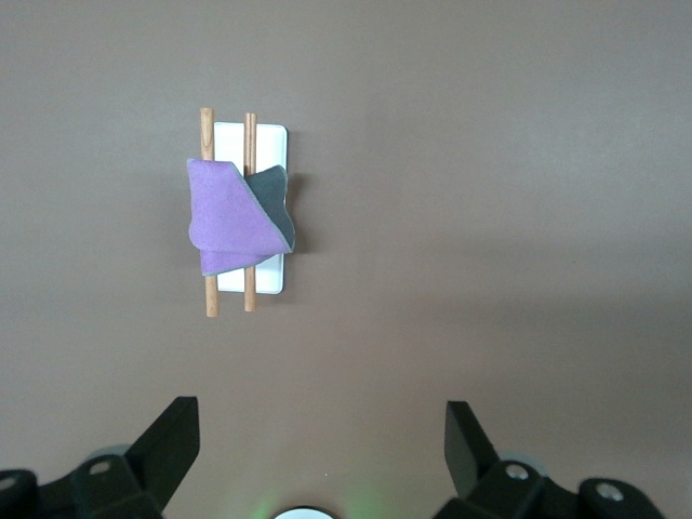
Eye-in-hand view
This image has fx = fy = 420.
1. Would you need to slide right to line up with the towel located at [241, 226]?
No
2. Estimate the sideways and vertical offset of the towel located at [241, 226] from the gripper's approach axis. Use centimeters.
You'd move 11.6 cm left and 7.7 cm up.
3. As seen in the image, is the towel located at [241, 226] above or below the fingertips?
In the image, the towel located at [241, 226] is above the fingertips.
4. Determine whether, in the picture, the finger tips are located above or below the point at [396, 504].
In the picture, the finger tips are above the point at [396, 504].
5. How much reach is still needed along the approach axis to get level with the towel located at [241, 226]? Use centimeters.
33.3 cm from the fingertips.
